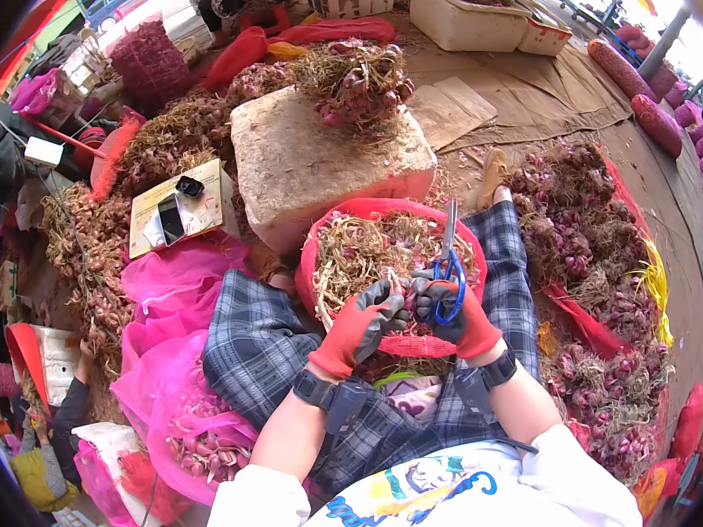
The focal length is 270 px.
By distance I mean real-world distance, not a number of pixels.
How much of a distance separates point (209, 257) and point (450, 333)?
0.646 m

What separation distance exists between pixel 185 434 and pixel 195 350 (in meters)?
0.180

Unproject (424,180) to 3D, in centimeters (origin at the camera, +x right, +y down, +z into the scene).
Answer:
(17.1, -19.4, 59.6)

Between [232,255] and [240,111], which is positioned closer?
[240,111]

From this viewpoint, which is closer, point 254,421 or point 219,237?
point 254,421

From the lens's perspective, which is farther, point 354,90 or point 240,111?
point 240,111

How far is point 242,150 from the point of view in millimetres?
574

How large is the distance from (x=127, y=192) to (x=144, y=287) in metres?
0.487

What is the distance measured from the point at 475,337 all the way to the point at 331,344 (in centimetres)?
18.0

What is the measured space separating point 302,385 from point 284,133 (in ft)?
1.783

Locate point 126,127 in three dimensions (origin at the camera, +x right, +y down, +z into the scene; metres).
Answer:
(-0.971, -0.571, 0.732)

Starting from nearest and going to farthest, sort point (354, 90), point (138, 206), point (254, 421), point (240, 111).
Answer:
point (254, 421)
point (354, 90)
point (240, 111)
point (138, 206)

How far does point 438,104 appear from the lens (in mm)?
945

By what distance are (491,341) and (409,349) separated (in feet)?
0.541

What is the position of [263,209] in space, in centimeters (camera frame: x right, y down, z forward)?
(-18.7, -11.3, 54.3)

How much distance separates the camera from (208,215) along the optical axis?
26.46 inches

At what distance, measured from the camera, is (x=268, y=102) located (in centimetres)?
60.4

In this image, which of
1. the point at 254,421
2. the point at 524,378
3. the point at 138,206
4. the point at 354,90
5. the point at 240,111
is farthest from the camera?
the point at 138,206

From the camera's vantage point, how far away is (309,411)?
296mm

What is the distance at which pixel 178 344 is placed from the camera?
435 mm

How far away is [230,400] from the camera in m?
0.319

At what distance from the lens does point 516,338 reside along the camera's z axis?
43.7 cm

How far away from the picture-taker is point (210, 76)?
0.944 meters
